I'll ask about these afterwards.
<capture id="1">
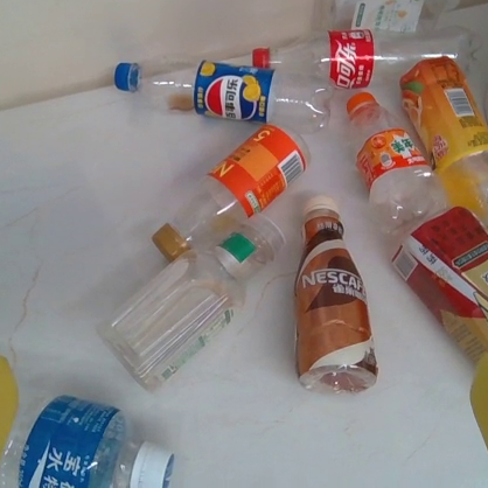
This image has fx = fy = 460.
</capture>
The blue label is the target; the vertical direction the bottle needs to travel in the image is up.
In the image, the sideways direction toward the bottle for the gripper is left.
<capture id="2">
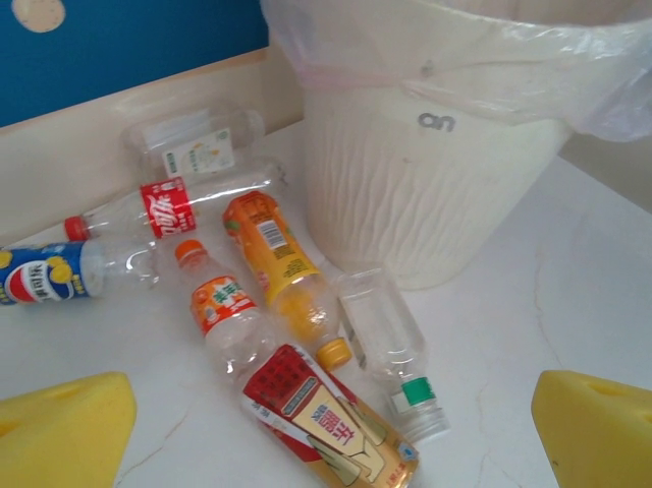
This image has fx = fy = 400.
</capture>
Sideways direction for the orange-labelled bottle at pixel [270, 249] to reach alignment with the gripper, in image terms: right.
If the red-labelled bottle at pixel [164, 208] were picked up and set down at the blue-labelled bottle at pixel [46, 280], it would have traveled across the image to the left.
